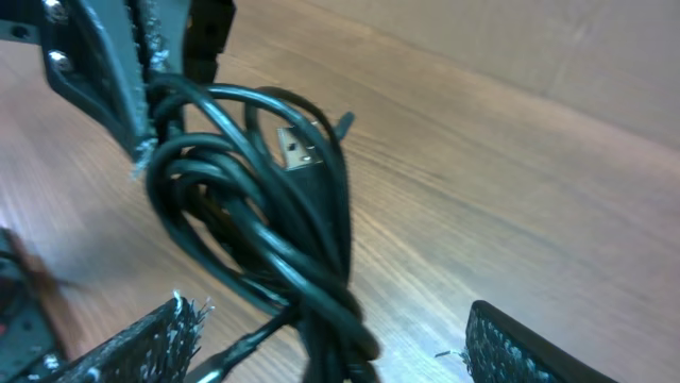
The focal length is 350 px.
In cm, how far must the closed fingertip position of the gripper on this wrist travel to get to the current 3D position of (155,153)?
7.2

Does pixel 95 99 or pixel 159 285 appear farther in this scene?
pixel 159 285

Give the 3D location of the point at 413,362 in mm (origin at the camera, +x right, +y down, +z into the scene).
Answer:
(81, 181, 361)

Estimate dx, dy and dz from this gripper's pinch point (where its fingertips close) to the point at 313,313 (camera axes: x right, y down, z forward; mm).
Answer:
(-6, 0, 2)

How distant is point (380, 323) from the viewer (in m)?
0.387

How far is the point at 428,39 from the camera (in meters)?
0.681

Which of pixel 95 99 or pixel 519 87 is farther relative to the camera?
pixel 519 87

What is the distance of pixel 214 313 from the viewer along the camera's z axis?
40.9 cm

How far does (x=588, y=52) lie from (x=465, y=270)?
0.378m

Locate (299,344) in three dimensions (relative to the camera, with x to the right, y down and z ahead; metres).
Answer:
(-0.042, 0.170, 0.380)

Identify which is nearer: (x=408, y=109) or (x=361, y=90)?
(x=408, y=109)

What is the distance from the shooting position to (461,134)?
0.549 metres

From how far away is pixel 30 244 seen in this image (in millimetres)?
494

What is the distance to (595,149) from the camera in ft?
1.670

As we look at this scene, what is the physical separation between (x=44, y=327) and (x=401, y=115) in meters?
0.563

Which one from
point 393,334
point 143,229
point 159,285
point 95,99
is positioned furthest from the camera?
point 143,229

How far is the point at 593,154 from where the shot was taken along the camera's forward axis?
1.649 feet

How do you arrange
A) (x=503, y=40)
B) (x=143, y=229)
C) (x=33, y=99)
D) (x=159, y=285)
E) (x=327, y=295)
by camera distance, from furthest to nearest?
(x=33, y=99) → (x=503, y=40) → (x=143, y=229) → (x=159, y=285) → (x=327, y=295)

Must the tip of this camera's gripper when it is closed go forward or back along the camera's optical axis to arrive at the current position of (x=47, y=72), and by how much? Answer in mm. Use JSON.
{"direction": "forward", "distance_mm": 39}

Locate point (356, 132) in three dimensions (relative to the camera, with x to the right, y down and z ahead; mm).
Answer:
(32, -95, 569)

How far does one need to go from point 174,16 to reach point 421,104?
20.84 inches

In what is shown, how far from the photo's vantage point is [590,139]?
1.709 ft

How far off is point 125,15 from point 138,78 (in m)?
0.021

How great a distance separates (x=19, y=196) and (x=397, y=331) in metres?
0.623

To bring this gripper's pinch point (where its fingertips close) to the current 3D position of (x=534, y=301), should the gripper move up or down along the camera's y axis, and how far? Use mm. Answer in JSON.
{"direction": "down", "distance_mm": 91}

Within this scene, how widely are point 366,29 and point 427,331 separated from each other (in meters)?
0.638

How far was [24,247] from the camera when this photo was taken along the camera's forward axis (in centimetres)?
49.2
